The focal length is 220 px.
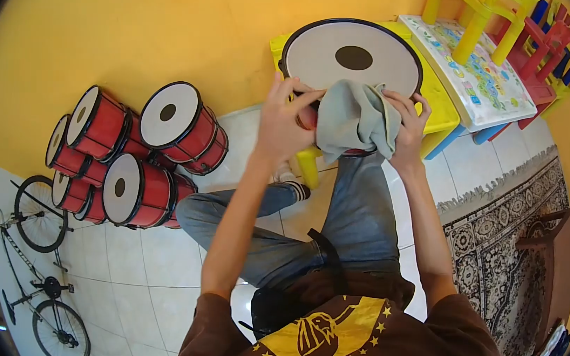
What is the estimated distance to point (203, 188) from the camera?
943mm

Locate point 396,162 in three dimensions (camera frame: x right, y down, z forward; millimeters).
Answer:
(179, -24, 315)

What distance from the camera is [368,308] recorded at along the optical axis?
10.23 inches

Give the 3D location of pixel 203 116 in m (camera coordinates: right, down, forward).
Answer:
(-0.308, -0.230, 0.747)

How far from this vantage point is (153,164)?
0.732 m

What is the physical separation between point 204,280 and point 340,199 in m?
0.406

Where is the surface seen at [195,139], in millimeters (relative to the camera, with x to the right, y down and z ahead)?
(-330, -142, 740)

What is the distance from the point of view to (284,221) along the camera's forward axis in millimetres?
859

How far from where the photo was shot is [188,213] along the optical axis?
0.553 metres

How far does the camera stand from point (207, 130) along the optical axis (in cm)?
77.7

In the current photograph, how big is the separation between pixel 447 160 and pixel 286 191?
74.0 centimetres

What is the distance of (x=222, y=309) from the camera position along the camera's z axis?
11.14 inches

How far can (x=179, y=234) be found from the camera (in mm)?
897

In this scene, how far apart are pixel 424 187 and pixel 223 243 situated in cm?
35.1

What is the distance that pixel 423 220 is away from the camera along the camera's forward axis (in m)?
0.316

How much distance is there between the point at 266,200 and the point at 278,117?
46.3 centimetres

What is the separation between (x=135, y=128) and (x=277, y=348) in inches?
31.52
